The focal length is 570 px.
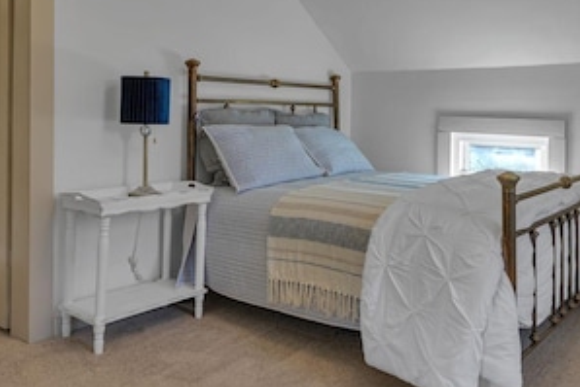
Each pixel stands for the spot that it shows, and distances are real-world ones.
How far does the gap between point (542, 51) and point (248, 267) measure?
223cm

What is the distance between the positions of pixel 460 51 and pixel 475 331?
2386 mm

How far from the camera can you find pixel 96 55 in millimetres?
3107

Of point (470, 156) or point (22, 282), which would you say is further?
point (470, 156)

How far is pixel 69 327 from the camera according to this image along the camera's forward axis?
3118 mm

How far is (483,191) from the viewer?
7.77 feet

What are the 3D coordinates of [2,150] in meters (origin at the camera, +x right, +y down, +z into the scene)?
(-1.38, -0.23, 3.14)

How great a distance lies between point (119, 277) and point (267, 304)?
0.90 meters

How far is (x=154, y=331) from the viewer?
314 centimetres

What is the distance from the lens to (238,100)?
12.4 ft

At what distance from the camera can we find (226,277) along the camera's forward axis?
314 centimetres

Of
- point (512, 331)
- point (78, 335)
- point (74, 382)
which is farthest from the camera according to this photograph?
point (78, 335)

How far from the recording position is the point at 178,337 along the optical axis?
3.06 m

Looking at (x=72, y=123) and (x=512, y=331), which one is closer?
(x=512, y=331)

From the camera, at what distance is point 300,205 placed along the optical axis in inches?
110

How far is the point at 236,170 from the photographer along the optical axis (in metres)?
3.26

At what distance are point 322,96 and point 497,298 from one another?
2.72 metres

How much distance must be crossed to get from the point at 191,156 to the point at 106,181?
0.49 meters

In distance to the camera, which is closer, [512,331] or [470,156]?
[512,331]

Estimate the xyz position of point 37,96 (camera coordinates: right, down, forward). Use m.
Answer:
(-1.16, -0.48, 2.93)

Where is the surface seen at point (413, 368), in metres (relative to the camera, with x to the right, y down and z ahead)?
(0.46, 0.63, 2.10)

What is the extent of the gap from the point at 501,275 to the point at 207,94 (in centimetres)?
226

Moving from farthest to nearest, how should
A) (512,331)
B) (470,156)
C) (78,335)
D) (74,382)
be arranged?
(470,156) > (78,335) > (74,382) > (512,331)
